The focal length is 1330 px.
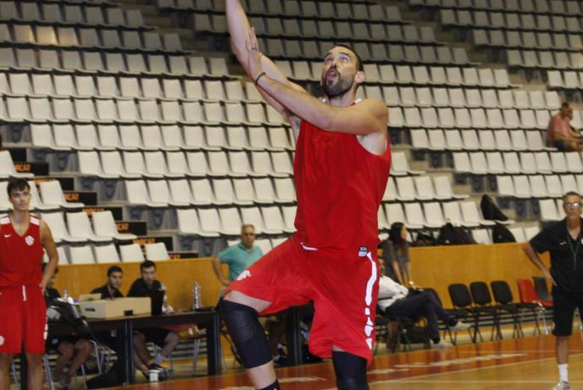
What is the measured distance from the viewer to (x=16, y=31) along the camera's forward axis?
18570mm

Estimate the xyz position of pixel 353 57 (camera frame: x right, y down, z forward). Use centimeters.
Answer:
(28, -61, 593)

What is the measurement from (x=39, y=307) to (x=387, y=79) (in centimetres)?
1259

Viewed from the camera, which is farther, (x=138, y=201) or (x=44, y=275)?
(x=138, y=201)

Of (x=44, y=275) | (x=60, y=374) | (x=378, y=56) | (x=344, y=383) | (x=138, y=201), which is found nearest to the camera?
(x=344, y=383)

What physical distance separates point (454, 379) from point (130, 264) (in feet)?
13.4

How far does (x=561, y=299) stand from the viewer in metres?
11.0

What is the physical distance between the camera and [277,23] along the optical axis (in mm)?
21710

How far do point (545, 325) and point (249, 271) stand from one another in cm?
1283

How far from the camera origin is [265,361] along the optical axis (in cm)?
597

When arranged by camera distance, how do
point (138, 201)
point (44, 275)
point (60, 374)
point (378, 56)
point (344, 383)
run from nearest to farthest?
1. point (344, 383)
2. point (44, 275)
3. point (60, 374)
4. point (138, 201)
5. point (378, 56)

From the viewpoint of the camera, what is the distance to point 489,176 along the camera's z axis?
20.7 meters

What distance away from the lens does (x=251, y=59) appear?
5731 millimetres

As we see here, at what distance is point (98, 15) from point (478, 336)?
7.36m

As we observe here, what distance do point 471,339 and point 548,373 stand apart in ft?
15.3

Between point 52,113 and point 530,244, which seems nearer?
point 530,244

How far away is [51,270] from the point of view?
31.5 feet

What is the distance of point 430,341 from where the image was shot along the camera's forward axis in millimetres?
15921

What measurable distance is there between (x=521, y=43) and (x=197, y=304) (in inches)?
494

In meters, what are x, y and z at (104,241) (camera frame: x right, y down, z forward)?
(-2.15, 0.54, 15.41)

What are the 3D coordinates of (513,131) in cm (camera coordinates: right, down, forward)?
(368, -105, 2192)

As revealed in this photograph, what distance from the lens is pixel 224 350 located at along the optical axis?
52.6ft

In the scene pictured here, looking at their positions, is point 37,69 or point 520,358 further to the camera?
point 37,69
